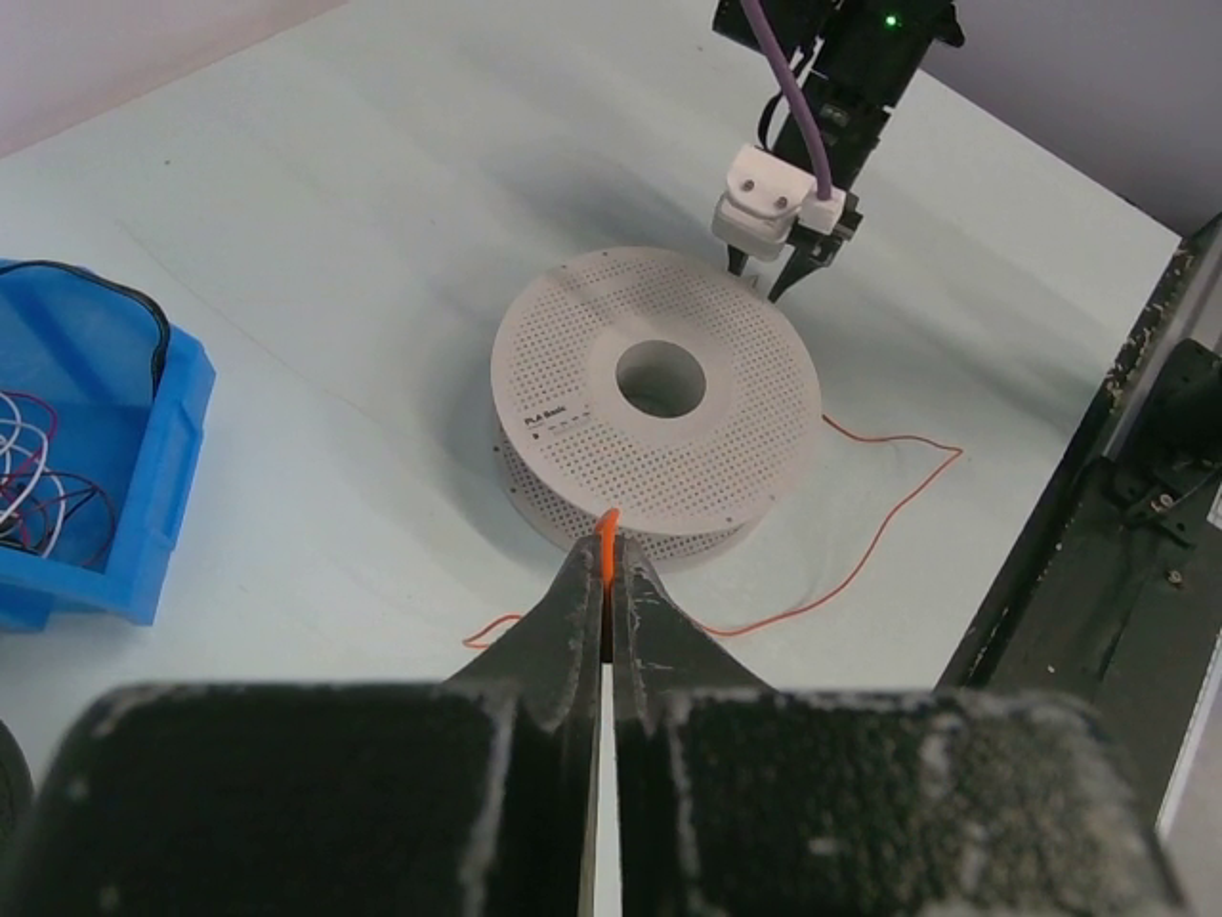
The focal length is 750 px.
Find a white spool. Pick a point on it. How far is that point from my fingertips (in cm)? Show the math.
Where the fingertips would meet: at (608, 553), depth ≈ 14.9 cm
White spool: at (655, 390), depth ≈ 47.8 cm
Forward = object depth − fingertip depth = 47.8 − 14.9 = 32.9 cm
Right of the fingertips ≈ 2.6 cm
Down from the fingertips ≈ -6.5 cm
Distance = √(forward² + right² + down²) = √(32.9² + 2.6² + (-6.5)²) = 33.6 cm
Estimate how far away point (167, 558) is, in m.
0.386
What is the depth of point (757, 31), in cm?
39.2
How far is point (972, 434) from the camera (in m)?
0.553
